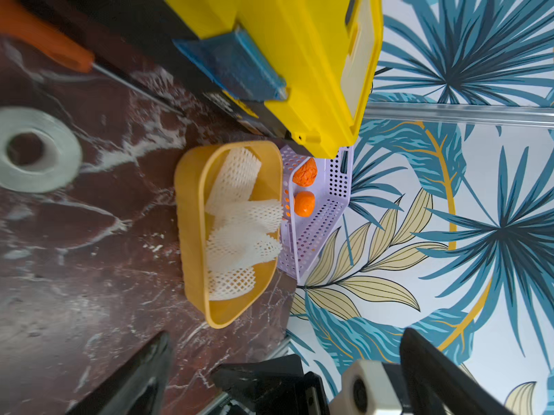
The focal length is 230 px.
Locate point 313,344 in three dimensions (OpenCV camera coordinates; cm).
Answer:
(11.9, 41.2, 74.2)

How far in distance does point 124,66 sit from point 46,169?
11.2 cm

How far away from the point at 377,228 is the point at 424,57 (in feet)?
1.337

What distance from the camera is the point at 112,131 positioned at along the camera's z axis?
0.228 metres

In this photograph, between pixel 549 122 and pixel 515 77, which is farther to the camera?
pixel 549 122

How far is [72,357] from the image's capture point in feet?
0.798

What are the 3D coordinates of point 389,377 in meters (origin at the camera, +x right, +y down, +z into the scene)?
(0.075, 0.106, 0.152)

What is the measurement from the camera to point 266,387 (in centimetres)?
20.9

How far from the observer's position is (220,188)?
0.322 metres

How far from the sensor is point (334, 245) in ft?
2.425

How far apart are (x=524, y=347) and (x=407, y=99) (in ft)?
2.035

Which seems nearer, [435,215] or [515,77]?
[515,77]

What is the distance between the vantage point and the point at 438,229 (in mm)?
602

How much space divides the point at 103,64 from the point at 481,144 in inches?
30.30

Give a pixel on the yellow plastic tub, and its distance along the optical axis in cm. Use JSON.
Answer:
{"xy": [192, 229], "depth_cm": 27.5}

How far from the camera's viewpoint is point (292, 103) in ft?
0.627

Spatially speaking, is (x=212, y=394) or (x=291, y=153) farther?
(x=212, y=394)

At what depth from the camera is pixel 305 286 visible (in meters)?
0.775
